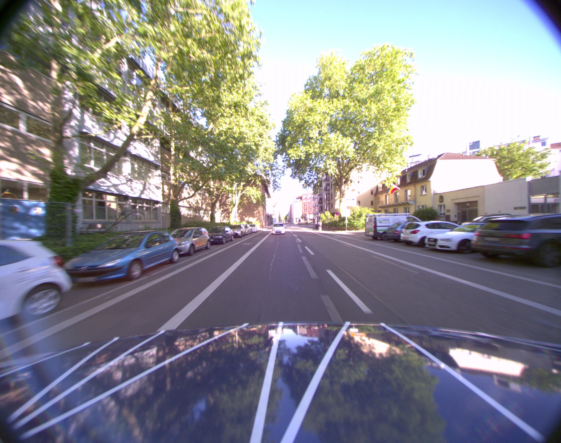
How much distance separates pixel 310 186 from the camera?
4785 cm

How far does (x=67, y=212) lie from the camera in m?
7.99

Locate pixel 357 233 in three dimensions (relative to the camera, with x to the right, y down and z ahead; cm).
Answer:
(1021, 125, 2651)

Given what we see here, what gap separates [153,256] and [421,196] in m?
38.7

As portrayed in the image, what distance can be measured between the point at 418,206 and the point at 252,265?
119 feet

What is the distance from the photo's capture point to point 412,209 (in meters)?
34.9

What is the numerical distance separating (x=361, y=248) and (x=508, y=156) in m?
39.4

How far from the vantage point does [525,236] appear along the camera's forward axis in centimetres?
621

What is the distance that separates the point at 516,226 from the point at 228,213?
4716 centimetres

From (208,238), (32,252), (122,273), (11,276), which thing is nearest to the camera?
(11,276)

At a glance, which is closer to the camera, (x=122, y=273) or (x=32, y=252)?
(x=32, y=252)

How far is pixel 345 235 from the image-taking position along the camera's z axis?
2307cm

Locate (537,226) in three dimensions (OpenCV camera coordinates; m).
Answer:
(8.22, 0.08, 6.33)

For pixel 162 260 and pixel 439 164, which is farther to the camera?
pixel 439 164

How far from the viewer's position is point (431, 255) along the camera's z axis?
9.53 meters

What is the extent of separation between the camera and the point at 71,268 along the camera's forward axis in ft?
17.1

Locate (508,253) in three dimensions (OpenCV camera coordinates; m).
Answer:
(7.47, 0.99, 6.49)

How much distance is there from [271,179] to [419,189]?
2676cm

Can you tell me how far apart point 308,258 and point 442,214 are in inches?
1249

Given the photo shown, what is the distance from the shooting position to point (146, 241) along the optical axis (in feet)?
22.4

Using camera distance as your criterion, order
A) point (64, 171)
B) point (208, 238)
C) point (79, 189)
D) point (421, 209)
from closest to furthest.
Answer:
1. point (64, 171)
2. point (79, 189)
3. point (208, 238)
4. point (421, 209)

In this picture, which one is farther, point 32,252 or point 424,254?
point 424,254

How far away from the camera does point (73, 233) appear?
29.2 feet
